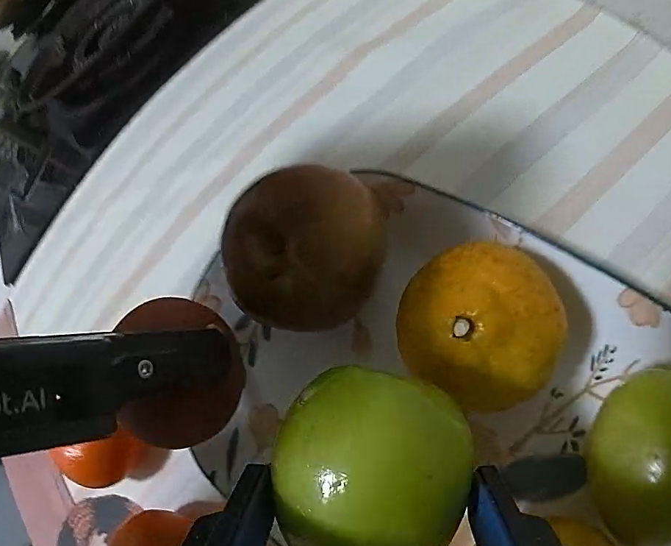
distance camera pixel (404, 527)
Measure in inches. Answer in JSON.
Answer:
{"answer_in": 3.5}
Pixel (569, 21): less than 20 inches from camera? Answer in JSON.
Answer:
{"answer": true}
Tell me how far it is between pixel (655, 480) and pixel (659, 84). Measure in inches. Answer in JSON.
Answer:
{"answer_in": 8.2}
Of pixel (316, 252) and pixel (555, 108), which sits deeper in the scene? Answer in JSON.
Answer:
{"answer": "pixel (555, 108)"}
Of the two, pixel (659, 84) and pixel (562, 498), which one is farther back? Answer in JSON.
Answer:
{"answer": "pixel (659, 84)"}
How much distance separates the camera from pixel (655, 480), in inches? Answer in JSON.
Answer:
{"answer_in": 3.8}
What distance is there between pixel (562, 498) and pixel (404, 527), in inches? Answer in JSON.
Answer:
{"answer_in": 3.8}
